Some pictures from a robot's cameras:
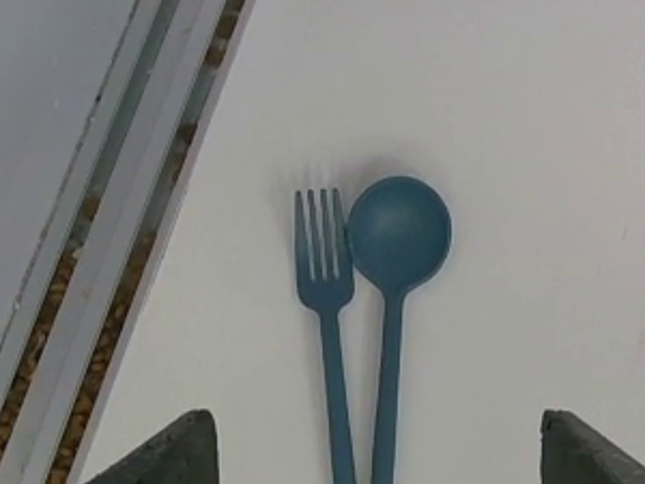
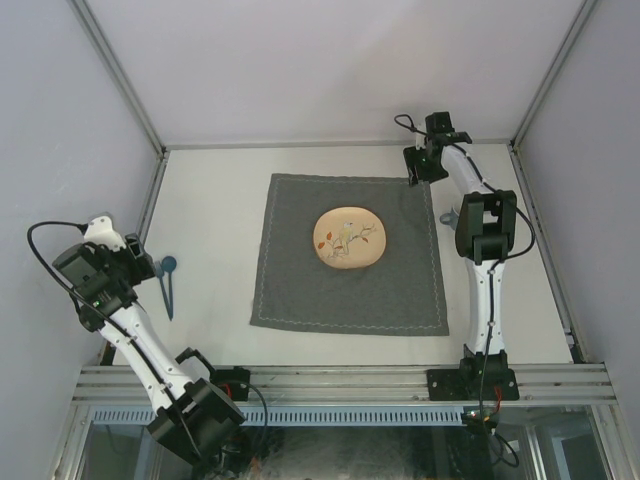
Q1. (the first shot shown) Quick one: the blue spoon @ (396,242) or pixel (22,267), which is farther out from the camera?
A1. pixel (22,267)

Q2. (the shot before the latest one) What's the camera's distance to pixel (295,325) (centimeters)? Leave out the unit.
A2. 34.0

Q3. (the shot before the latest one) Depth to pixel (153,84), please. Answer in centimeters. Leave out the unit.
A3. 41.3

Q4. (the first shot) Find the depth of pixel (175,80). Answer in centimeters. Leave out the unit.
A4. 40.4

